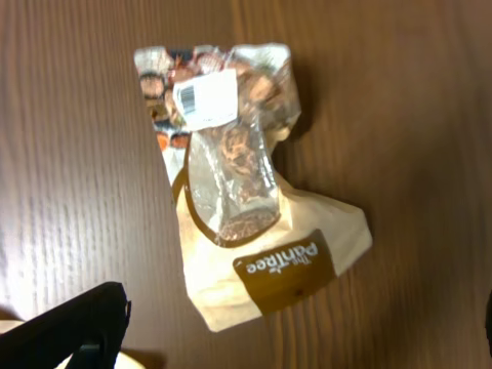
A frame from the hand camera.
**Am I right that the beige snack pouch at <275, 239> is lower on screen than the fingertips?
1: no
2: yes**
1

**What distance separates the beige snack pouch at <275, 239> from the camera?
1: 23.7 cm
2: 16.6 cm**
1

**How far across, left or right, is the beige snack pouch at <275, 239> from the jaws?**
left 0.7 cm

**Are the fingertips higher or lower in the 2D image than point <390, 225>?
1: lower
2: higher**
1

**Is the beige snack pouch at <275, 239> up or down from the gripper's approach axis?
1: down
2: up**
1

